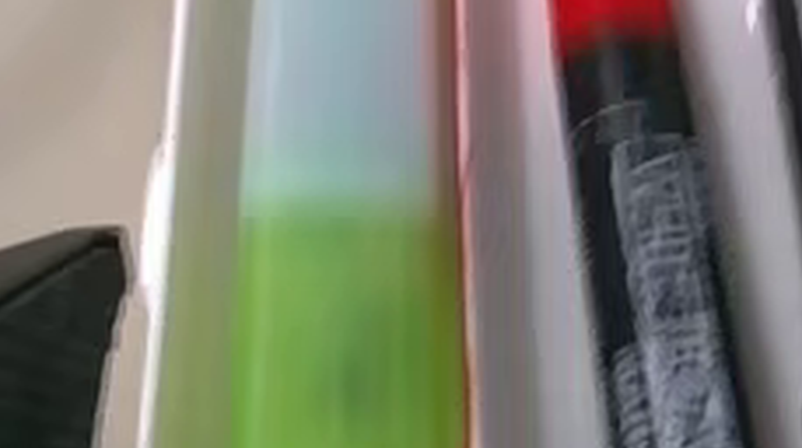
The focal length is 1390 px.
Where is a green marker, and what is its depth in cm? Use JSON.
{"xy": [351, 337], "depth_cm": 16.0}
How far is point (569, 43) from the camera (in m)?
0.185
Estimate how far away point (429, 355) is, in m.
0.162
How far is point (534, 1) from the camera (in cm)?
20.1
